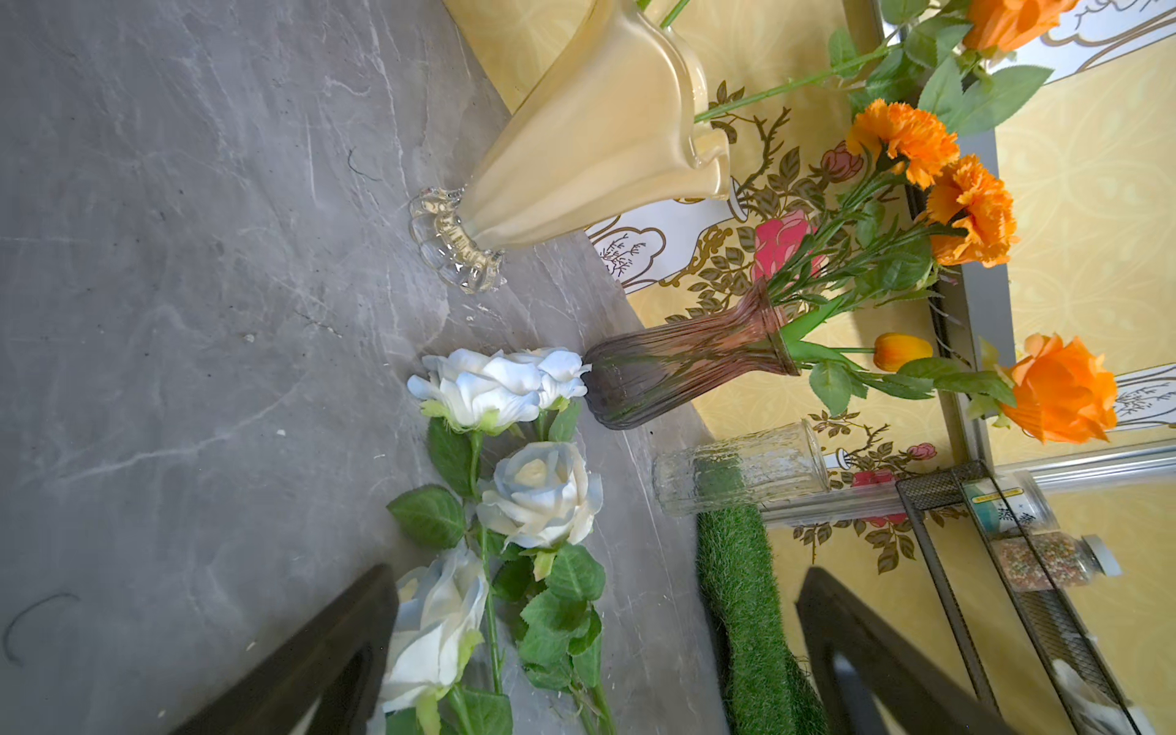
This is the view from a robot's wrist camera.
If you faced the camera, which of your ears, right or left, would be farther from the orange rose @ column 1063, row 391? right
Starting your eye at the pale blue-white rose @ column 541, row 506 in the image and moving it to the orange rose @ column 1063, row 391, does your gaze move left or right? right
If this photo were rotated 180 degrees, which would then sit nearer the top edge, the orange rose @ column 1063, row 391 or the pale blue-white rose @ column 541, row 506? the pale blue-white rose
If you cropped rows off the top of the photo one at a time, which of the pale blue-white rose @ column 541, row 506 or the orange rose @ column 1063, row 391 would disappear first? the orange rose
